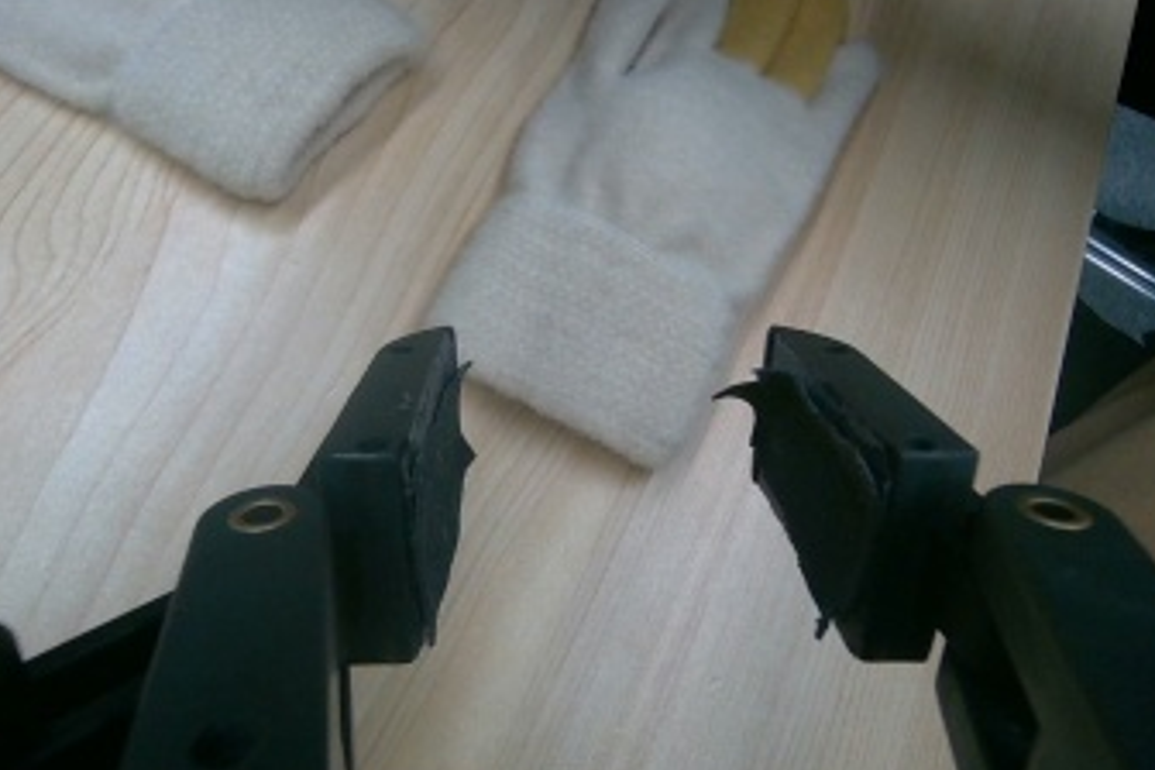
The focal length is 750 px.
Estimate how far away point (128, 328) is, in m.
0.186
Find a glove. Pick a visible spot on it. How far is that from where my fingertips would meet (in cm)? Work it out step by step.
Where the fingertips would meet: pixel (627, 415), depth ≈ 11.2 cm
Glove: pixel (675, 152), depth ≈ 20.4 cm
Ahead = object depth − fingertip depth = 20.4 − 11.2 = 9.2 cm
Right of the fingertips ≈ 2.1 cm
Down from the fingertips ≈ -7.0 cm
Straight-line distance = √(ahead² + right² + down²) = √(9.2² + 2.1² + (-7.0)²) = 11.7 cm
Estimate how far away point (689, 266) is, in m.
0.202
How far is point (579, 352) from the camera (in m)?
0.190
